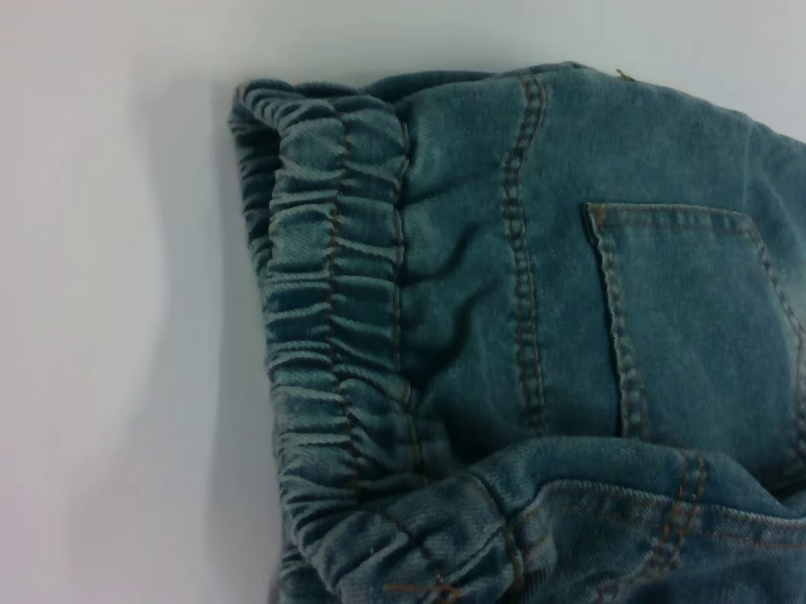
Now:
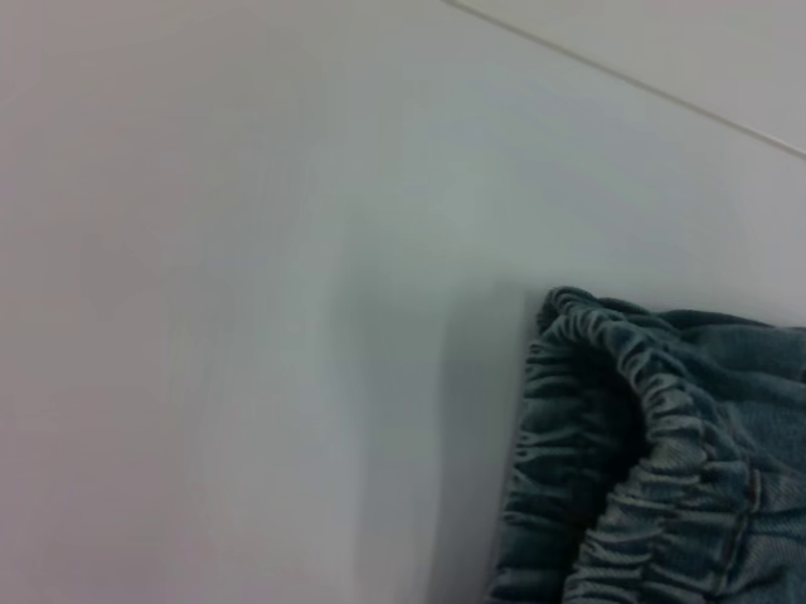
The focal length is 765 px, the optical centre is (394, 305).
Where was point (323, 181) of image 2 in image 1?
out of view
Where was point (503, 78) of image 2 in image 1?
out of view
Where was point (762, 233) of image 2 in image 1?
out of view
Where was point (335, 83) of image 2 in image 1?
out of view
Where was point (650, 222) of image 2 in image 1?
out of view
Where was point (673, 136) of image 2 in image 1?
out of view
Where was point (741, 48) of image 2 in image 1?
out of view
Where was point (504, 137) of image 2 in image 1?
out of view
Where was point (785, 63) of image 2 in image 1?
out of view
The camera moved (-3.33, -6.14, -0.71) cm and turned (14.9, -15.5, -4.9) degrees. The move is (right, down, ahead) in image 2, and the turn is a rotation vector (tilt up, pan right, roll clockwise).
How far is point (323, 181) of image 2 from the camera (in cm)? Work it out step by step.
In image 1: out of view, so can't triangulate
Estimated depth ~ 26.3 cm
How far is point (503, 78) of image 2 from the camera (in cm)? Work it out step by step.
In image 1: out of view, so can't triangulate
Estimated depth ~ 31.4 cm
